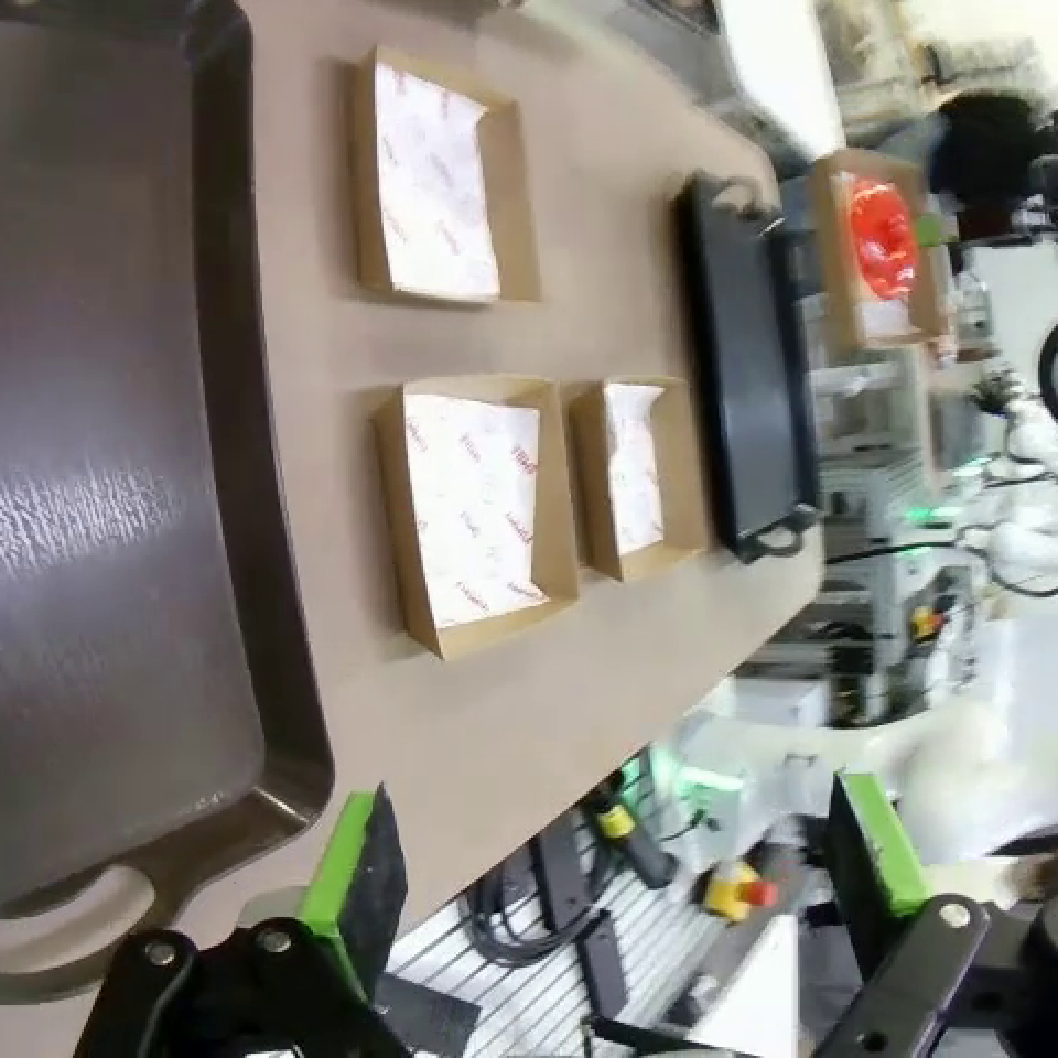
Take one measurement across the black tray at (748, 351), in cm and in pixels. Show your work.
Actual size ~ 41.2 cm
Edge pixels: (727, 182), (773, 554)
Size in pixels = sqrt((773 - 727)**2 + (554 - 182)**2) = 375 px
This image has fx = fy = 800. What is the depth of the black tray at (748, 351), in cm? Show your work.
Distance from the camera = focal length * actual size / size in pixels = 800 * 41.2 / 375 = 87.9 cm
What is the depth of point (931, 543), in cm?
241.6
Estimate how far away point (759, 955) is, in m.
1.106
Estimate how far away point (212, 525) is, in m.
0.317
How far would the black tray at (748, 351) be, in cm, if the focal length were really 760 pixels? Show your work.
Distance from the camera = focal length * actual size / size in pixels = 760 * 41.2 / 375 = 83.5 cm
